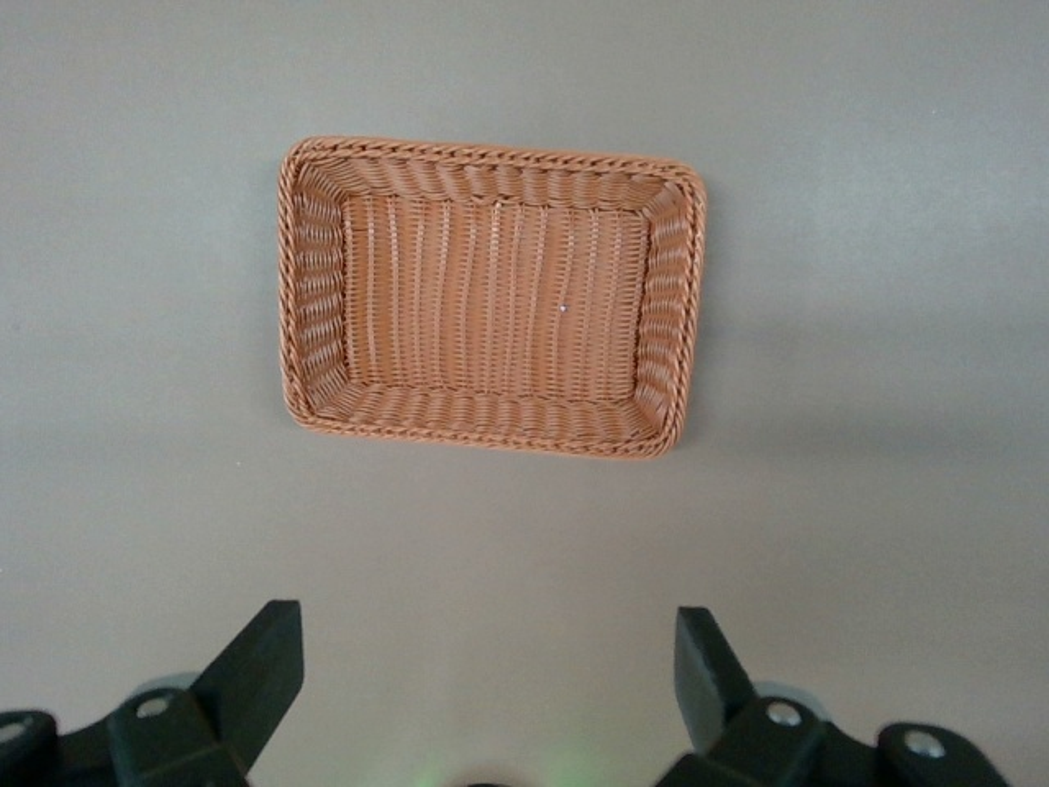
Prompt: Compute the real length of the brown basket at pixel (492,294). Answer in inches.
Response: Best guess, 13.7 in.

